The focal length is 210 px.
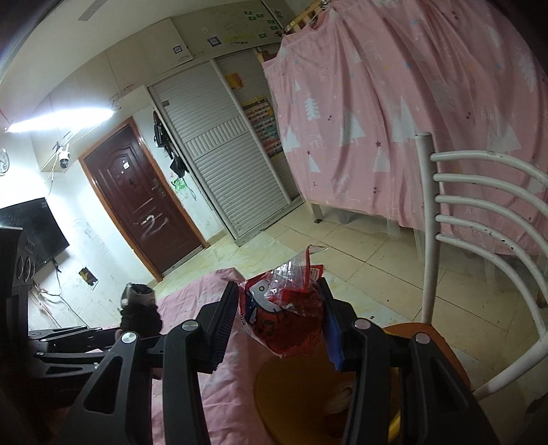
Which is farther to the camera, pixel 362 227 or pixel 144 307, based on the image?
pixel 362 227

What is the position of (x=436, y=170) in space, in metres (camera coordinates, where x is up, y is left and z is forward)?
(0.102, -0.260, 0.252)

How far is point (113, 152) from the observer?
6.261 ft

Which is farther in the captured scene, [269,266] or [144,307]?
[269,266]

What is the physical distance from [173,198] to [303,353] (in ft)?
8.723

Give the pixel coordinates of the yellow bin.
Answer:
(301, 393)

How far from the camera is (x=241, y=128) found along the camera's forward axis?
197.2cm

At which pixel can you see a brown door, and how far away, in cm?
[144,212], 228.9 cm

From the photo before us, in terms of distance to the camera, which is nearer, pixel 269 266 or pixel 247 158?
pixel 269 266

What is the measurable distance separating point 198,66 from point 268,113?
979 millimetres

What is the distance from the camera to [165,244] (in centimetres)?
249.7

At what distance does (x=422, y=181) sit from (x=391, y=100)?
803mm

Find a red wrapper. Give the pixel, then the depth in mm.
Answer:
[284, 318], 97 mm

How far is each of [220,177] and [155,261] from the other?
4.831 ft

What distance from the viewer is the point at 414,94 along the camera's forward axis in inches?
23.91

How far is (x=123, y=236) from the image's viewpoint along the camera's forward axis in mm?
2177

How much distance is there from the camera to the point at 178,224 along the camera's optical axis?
2517mm

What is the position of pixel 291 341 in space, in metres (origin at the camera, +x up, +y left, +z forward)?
(-0.055, -0.008, 0.098)

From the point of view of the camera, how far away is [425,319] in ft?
1.295

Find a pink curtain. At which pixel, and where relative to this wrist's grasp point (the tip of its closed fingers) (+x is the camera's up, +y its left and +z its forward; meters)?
(394, 119), offset (0.602, -0.589, 0.679)

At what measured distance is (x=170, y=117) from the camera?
5.385ft
